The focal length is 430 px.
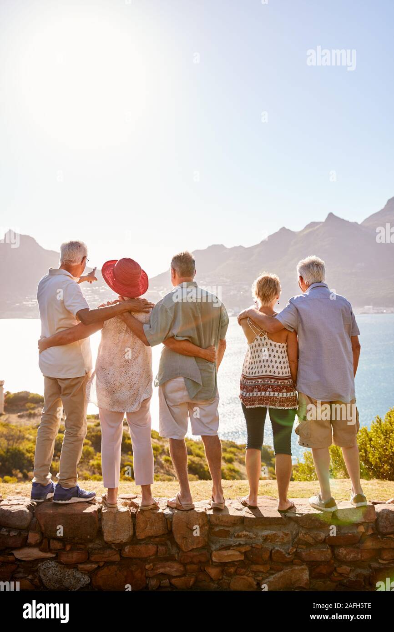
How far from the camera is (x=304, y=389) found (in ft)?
13.1

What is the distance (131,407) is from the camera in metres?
3.87

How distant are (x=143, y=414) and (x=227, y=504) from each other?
1.27m

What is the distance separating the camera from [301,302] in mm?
4012

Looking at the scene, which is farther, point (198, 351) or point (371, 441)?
point (371, 441)

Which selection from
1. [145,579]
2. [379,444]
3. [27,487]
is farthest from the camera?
[379,444]

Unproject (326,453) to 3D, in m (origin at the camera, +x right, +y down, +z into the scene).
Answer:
(1.20, 1.27, 4.03)

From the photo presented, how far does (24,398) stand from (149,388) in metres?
30.8

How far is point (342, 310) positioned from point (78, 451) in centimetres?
277

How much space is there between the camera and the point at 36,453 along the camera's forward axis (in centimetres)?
409

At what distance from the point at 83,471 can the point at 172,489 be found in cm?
1073

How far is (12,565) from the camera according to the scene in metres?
3.91

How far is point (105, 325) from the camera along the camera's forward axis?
4.00 meters

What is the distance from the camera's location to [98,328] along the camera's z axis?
3.94m

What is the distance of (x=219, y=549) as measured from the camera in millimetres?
3889

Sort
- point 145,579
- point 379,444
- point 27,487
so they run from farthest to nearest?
point 379,444 > point 27,487 > point 145,579

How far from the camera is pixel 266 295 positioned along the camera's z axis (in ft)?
13.6

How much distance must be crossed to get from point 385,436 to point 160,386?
33.9 feet

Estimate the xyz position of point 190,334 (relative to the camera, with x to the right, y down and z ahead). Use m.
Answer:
(-0.06, 0.17, 3.98)

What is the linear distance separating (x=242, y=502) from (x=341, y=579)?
1.09m

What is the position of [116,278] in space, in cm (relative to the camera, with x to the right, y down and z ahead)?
(-74, -34, 399)

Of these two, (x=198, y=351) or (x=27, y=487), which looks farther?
(x=27, y=487)

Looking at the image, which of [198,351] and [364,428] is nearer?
[198,351]
